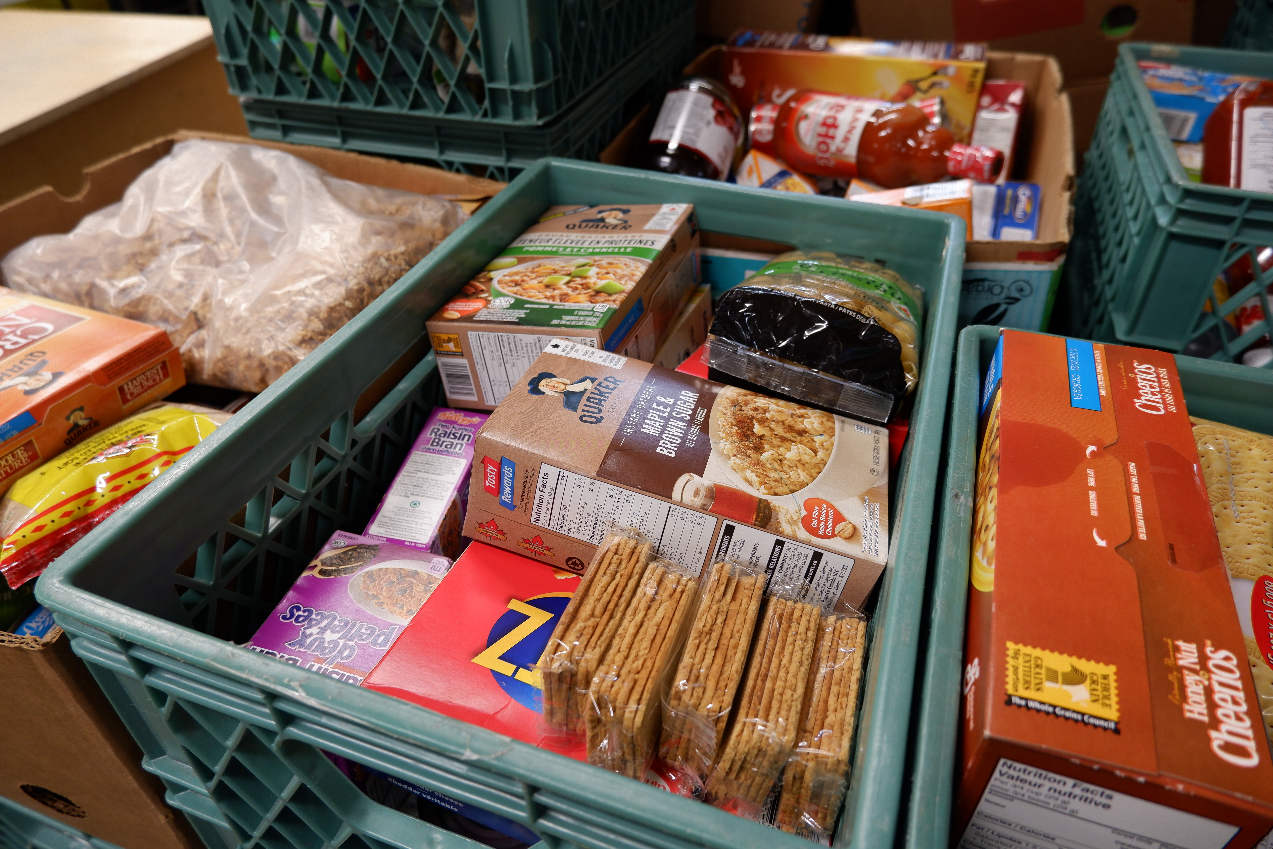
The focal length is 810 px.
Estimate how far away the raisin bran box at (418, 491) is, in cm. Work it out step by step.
Edges: (446, 408), (411, 547)
True span ≈ 9.1 cm
Span in the image = √((446 − 411)² + (547 − 408)²) = 143 px
Distance from the camera = focal length × true span ÷ span in the image = 810 × 9.1 ÷ 143 = 51.5 cm
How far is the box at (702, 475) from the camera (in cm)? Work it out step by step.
Edges: (476, 437), (888, 552)
True span ≈ 22.3 cm
Span in the image = √((888 − 476)² + (552 − 437)²) = 428 px
Distance from the camera = focal length × true span ÷ span in the image = 810 × 22.3 ÷ 428 = 42.2 cm
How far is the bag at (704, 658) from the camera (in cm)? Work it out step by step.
Edges: (740, 564), (676, 769)
True span ≈ 9.1 cm
Span in the image = √((740 − 676)² + (769 − 564)²) = 215 px
Distance from the camera = focal length × true span ÷ span in the image = 810 × 9.1 ÷ 215 = 34.3 cm
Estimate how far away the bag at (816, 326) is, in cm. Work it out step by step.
Edges: (717, 304), (918, 359)
True span ≈ 13.2 cm
Span in the image = √((918 − 717)² + (359 − 304)²) = 208 px
Distance from the camera = focal length × true span ÷ span in the image = 810 × 13.2 ÷ 208 = 51.4 cm
